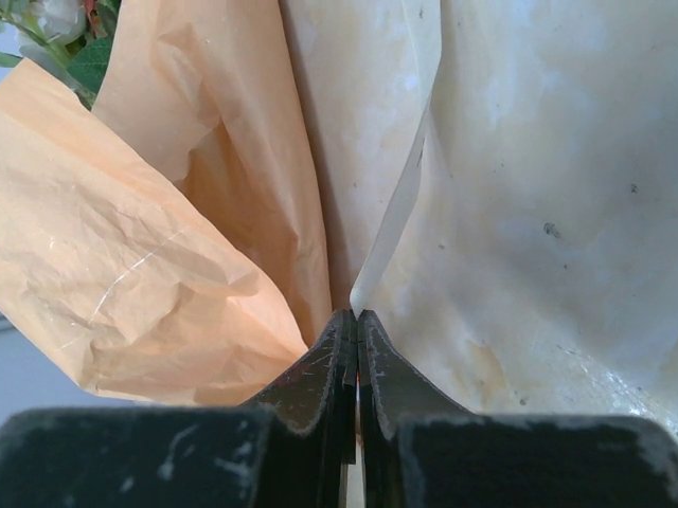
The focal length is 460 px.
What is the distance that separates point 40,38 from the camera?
279 mm

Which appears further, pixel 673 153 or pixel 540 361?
pixel 540 361

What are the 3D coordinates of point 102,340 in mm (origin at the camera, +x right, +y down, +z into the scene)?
(-92, 34, 183)

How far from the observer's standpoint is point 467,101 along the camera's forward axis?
0.15 meters

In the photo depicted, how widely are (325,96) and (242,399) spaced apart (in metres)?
0.14

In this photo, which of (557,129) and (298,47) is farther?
(298,47)

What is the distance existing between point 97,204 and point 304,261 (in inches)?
3.12

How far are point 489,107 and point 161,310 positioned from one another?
14.0cm

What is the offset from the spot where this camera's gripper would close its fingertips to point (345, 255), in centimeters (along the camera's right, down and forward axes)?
(-0.2, -2.1, 6.7)

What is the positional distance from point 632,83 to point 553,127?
2.2 cm

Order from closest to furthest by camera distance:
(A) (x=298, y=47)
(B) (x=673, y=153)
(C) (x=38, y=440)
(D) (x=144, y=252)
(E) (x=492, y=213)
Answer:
(C) (x=38, y=440) → (B) (x=673, y=153) → (E) (x=492, y=213) → (D) (x=144, y=252) → (A) (x=298, y=47)

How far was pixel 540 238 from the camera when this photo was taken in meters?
0.13

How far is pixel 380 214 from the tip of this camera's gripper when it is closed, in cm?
5.7

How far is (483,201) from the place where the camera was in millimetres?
148

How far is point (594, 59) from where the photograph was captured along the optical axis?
11.2 cm

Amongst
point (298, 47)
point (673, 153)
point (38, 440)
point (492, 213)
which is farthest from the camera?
point (298, 47)

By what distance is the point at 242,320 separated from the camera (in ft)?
0.63

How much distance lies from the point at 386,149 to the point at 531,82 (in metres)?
0.07

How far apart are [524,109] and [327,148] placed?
0.10 metres

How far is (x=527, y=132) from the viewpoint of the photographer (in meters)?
0.13

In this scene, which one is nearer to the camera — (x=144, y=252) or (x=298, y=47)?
(x=144, y=252)

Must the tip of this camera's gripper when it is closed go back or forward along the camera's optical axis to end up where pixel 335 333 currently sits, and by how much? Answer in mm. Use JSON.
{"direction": "back", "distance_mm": 31}

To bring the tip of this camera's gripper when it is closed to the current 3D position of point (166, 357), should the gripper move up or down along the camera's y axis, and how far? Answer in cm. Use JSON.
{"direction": "down", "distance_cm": 2.1}

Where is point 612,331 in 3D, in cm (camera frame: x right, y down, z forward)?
(7.5, 2.1, 12.0)

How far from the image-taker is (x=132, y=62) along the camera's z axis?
0.738 ft

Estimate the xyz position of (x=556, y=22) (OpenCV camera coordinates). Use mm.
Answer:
(59, -62, 119)

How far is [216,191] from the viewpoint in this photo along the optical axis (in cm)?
22.8
